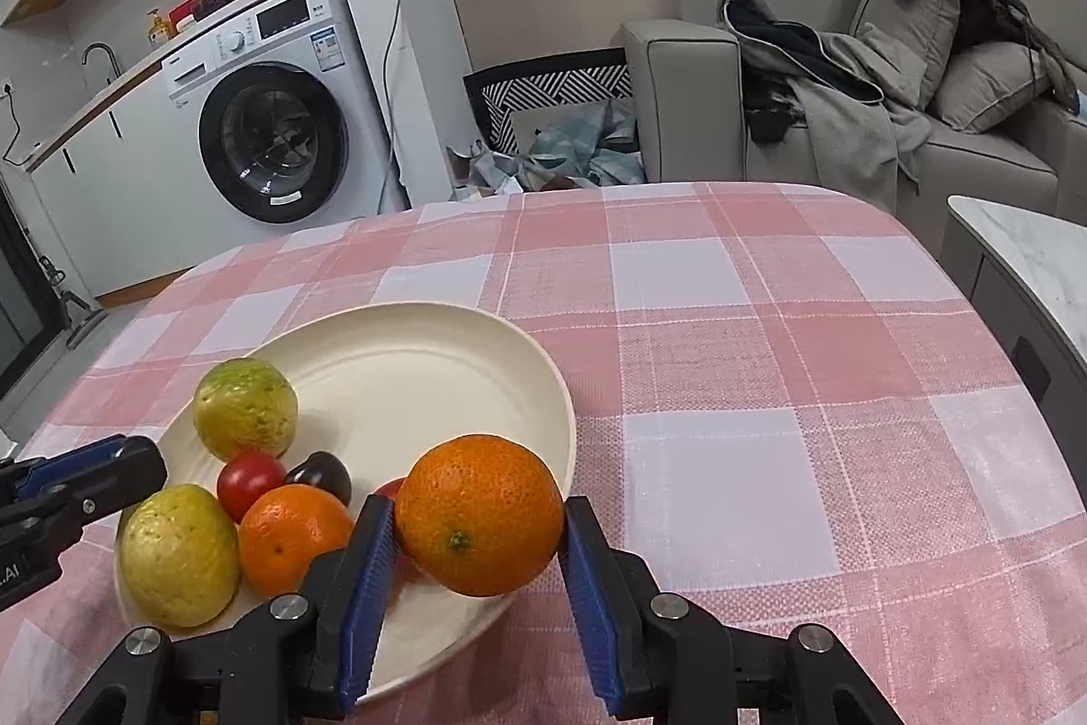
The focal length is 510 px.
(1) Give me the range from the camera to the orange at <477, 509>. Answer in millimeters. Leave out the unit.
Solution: 105
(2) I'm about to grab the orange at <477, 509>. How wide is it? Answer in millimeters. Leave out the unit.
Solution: 37
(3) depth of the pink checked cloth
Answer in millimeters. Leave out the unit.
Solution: 164
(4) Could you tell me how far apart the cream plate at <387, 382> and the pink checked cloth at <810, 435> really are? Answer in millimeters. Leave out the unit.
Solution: 188
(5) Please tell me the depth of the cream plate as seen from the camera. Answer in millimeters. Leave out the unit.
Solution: 237
